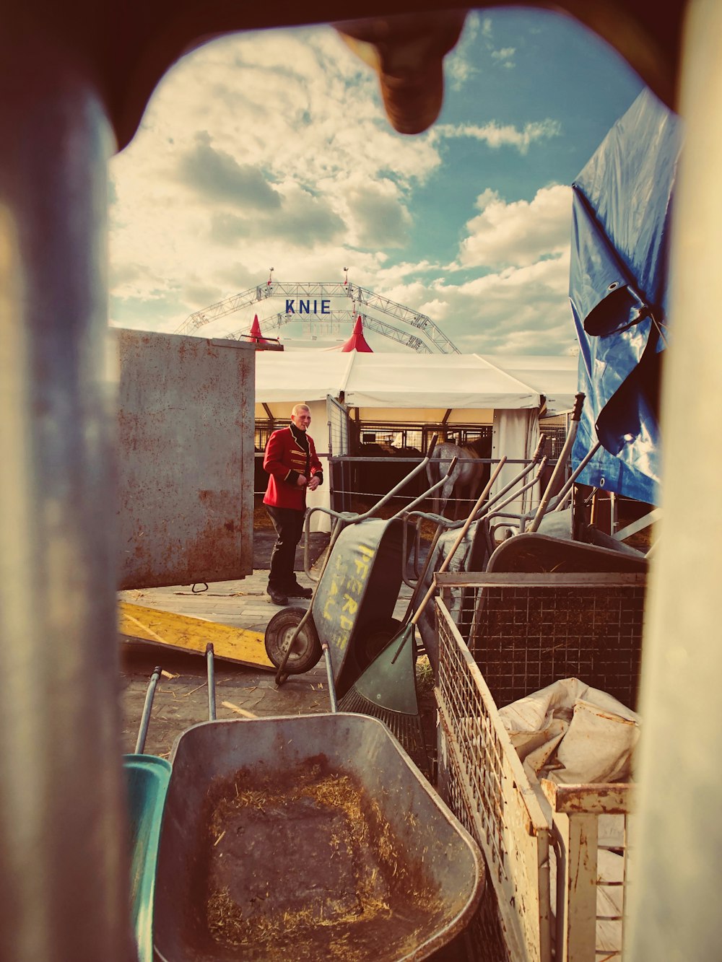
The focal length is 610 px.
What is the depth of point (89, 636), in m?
1.049
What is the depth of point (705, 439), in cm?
105.1
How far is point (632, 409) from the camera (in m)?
2.739
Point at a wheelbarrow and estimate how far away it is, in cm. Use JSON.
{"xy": [349, 594], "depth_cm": 350.5}
